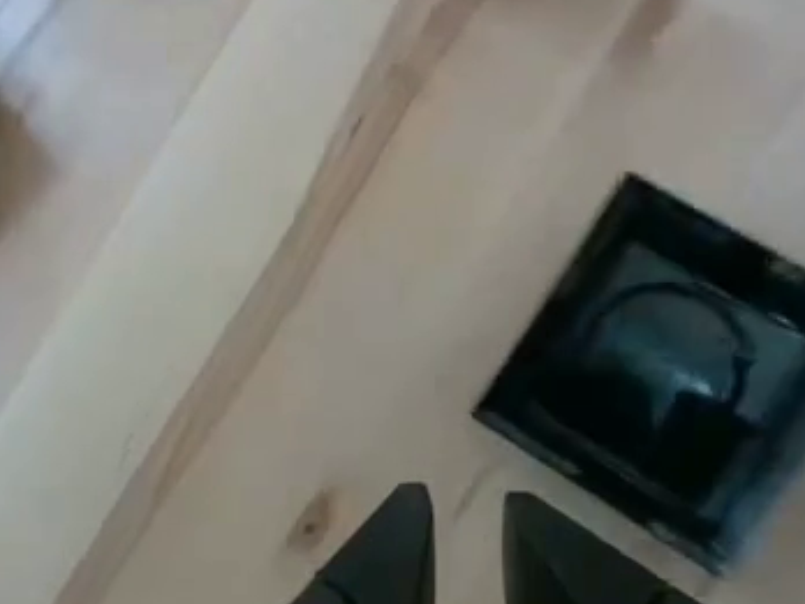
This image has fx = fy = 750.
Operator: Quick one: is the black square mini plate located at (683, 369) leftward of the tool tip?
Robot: No.
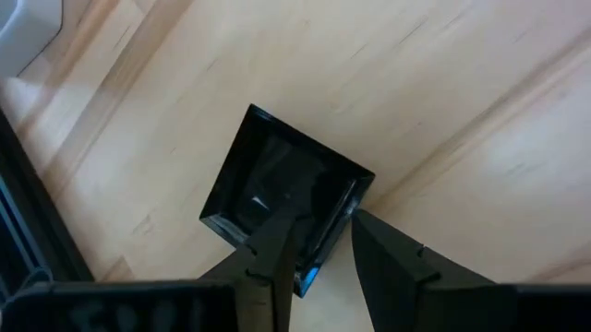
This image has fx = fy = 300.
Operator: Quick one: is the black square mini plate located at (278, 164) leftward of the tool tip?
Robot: Yes.
